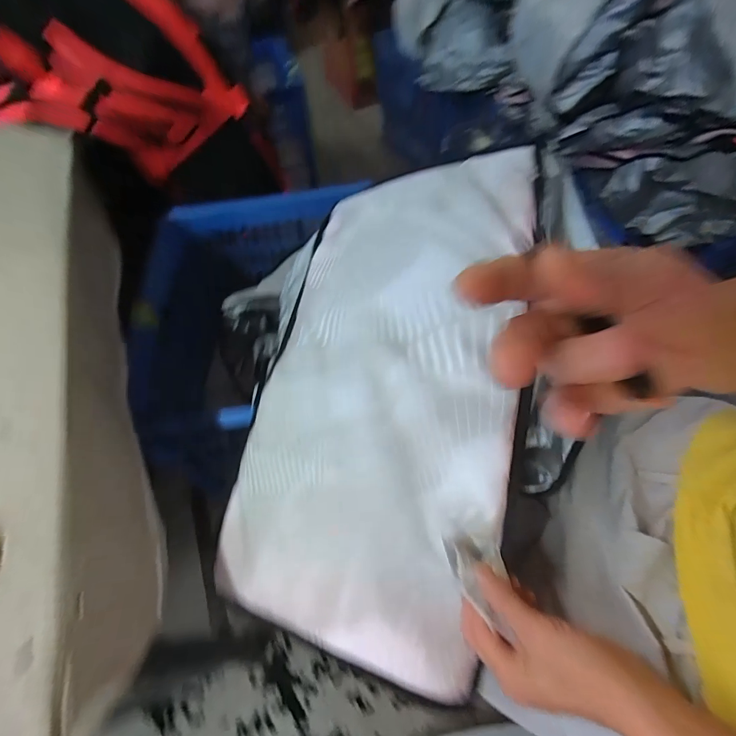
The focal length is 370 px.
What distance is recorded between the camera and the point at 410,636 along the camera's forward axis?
1.188ft

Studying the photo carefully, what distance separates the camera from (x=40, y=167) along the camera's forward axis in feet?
2.661

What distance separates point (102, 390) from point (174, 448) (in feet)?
1.113

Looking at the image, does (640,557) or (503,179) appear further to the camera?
(503,179)

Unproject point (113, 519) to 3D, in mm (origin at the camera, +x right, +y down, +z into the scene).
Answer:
(-288, 172, 423)

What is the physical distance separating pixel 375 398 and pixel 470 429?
11.4cm

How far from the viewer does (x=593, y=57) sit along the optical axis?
90.9cm

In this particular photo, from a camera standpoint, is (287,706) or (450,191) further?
(287,706)

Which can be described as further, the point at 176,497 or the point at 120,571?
the point at 176,497

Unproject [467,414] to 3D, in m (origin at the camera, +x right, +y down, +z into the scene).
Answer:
(0.108, 0.050, 0.404)

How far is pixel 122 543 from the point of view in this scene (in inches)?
16.49

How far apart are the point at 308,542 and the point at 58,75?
40.98 inches

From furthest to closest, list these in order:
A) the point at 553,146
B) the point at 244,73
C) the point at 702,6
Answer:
1. the point at 244,73
2. the point at 553,146
3. the point at 702,6

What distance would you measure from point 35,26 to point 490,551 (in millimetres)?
1236

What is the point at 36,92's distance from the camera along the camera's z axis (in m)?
0.790

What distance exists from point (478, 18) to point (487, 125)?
1.018 feet

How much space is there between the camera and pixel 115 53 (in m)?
0.861

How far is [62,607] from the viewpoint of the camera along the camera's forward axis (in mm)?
304

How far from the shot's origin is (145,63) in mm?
889

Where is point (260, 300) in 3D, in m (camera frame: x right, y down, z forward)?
(-0.242, -0.152, 0.845)

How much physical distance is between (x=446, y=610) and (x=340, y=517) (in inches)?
5.30

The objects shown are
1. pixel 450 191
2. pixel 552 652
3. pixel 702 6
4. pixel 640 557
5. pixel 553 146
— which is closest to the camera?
pixel 552 652

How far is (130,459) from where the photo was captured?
467mm
